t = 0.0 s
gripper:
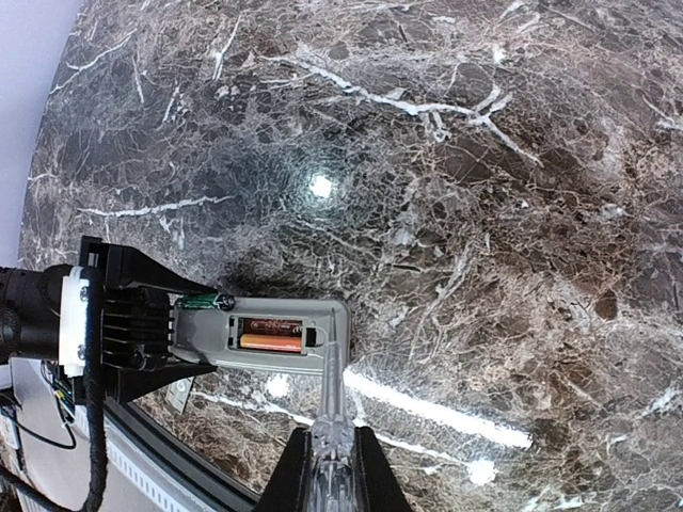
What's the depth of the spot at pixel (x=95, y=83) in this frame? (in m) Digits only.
0.397

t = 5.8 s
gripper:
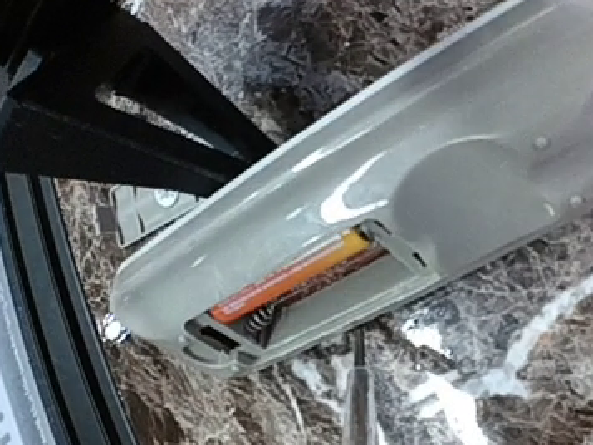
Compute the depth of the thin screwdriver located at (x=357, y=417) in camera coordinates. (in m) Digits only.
0.110

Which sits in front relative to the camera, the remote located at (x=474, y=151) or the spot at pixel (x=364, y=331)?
remote located at (x=474, y=151)

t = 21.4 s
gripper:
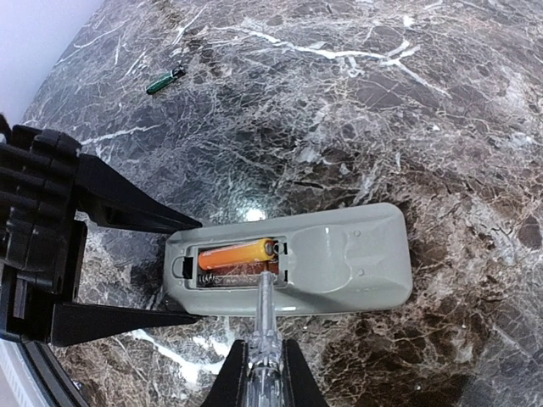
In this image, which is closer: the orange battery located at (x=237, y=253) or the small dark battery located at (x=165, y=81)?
orange battery

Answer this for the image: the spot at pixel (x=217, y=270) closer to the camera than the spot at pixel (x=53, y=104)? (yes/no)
yes

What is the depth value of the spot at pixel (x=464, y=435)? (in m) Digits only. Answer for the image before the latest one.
0.129

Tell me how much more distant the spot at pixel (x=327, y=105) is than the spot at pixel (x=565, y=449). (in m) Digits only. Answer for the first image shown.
0.071

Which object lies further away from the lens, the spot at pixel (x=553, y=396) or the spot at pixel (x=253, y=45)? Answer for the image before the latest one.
spot at pixel (x=253, y=45)

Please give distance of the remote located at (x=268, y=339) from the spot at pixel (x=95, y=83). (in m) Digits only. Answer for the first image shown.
0.445

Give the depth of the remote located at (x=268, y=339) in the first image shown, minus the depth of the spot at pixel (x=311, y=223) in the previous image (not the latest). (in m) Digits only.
0.124

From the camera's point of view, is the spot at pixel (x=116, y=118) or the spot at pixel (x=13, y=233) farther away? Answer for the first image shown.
spot at pixel (x=13, y=233)

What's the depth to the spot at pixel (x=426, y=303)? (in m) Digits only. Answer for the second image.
0.138

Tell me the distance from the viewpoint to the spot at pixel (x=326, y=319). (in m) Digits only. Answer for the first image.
0.225

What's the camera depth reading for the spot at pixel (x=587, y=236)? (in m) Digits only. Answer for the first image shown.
0.176

